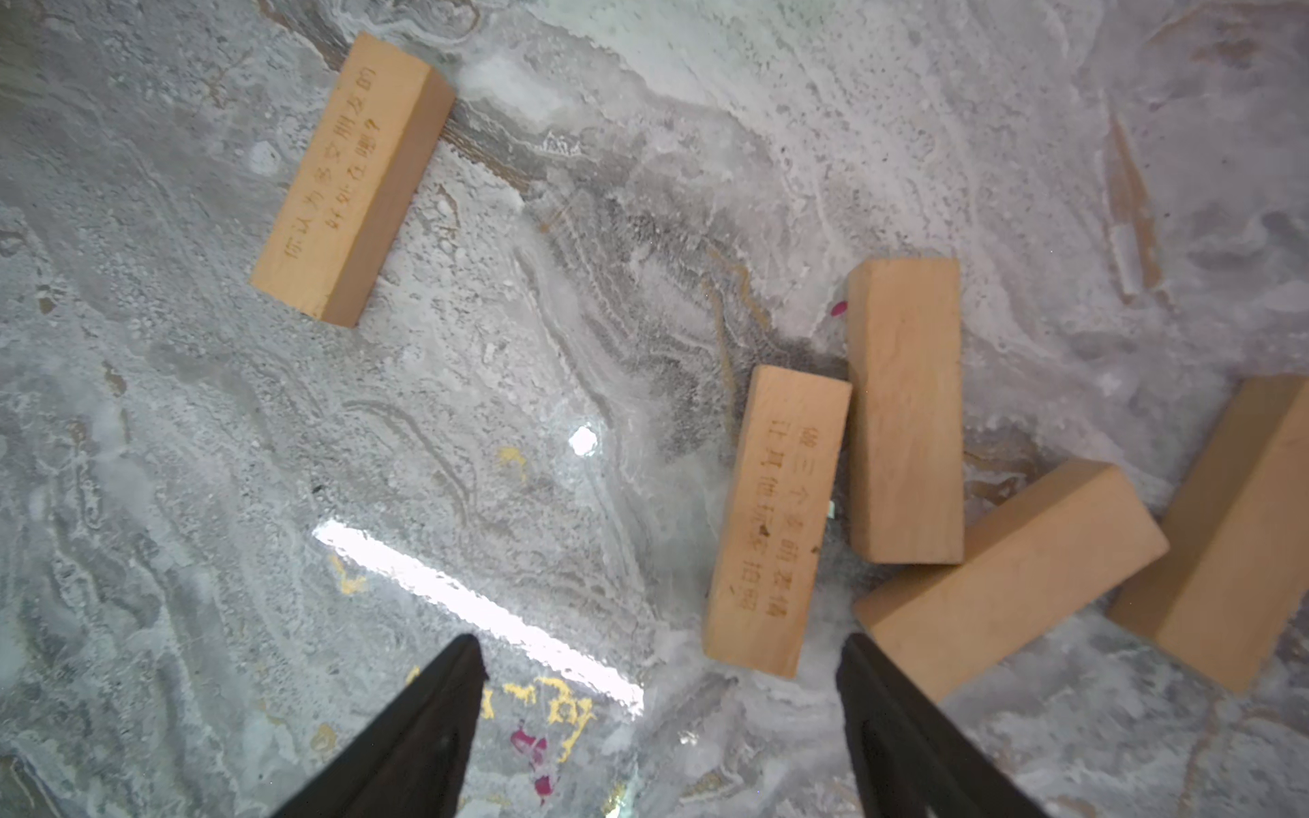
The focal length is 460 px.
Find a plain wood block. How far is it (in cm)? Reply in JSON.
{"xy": [1074, 535], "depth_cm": 11.8}
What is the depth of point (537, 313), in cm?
14.1
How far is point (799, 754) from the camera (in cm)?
13.5
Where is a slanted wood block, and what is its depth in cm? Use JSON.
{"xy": [388, 106], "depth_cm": 12.9}
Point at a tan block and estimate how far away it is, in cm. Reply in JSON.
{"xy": [902, 319], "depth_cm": 12.2}
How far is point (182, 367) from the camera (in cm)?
14.6
